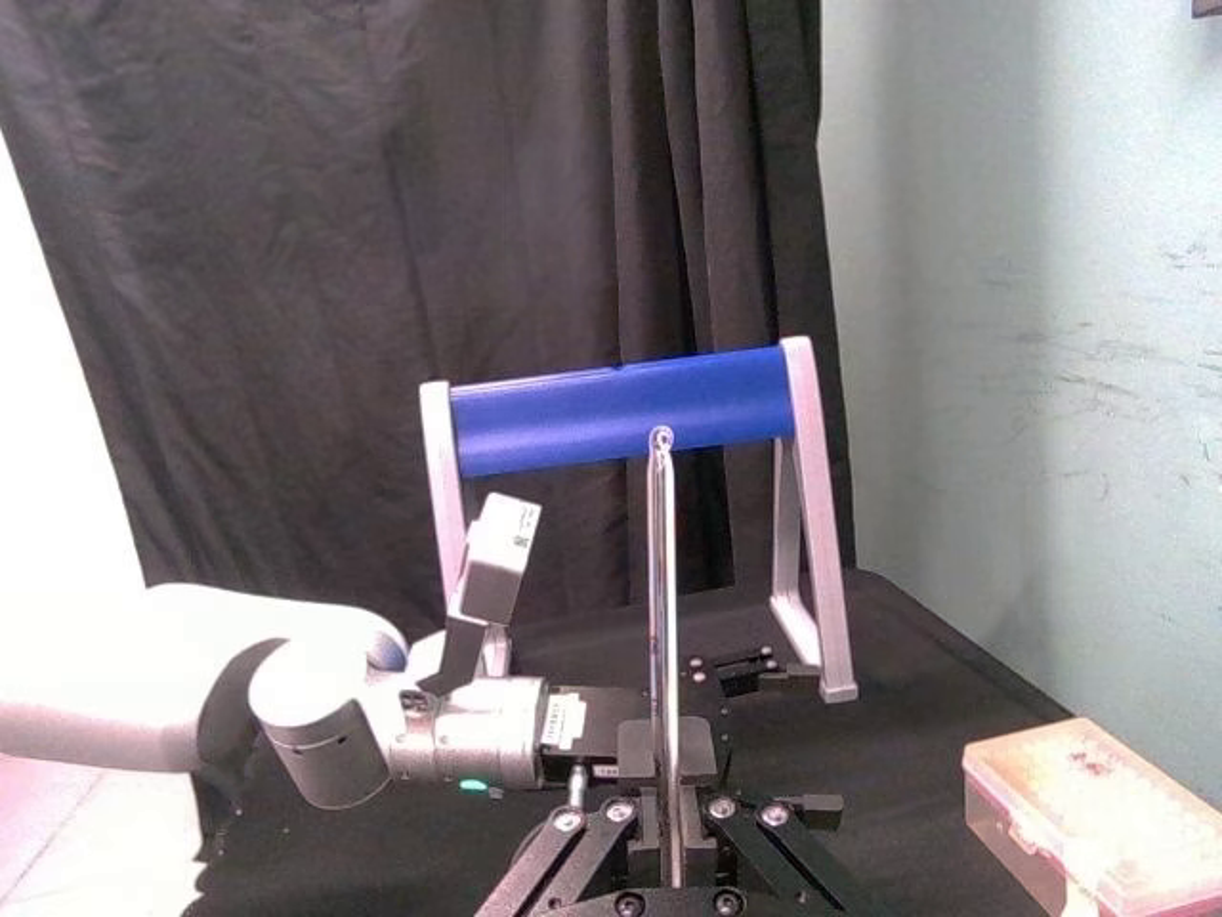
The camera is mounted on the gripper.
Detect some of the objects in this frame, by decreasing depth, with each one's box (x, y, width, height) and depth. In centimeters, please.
black curtain: [0, 0, 852, 634]; 124.5 cm
clear plastic box: [962, 718, 260, 199]; 37.5 cm

